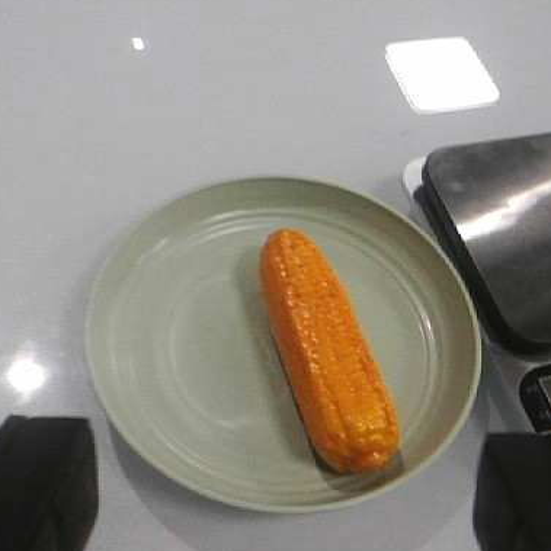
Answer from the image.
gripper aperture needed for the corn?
About 4.0 centimeters.
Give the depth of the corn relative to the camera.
About 32.5 centimeters.
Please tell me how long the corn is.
About 13.2 centimeters.
